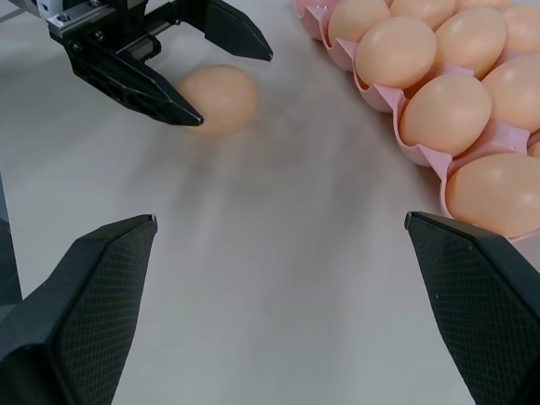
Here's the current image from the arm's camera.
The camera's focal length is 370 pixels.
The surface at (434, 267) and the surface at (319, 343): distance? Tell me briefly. My estimate is 91 mm.
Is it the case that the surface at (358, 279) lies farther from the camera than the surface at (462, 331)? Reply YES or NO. YES
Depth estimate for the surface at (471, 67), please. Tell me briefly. About 222 mm.
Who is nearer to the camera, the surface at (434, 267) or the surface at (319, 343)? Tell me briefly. The closer one is the surface at (434, 267).
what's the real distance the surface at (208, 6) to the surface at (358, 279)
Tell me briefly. My estimate is 188 mm.
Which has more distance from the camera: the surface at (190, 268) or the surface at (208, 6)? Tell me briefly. I think the surface at (208, 6).
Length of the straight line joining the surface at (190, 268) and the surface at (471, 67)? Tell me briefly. Straight line: 202 mm.
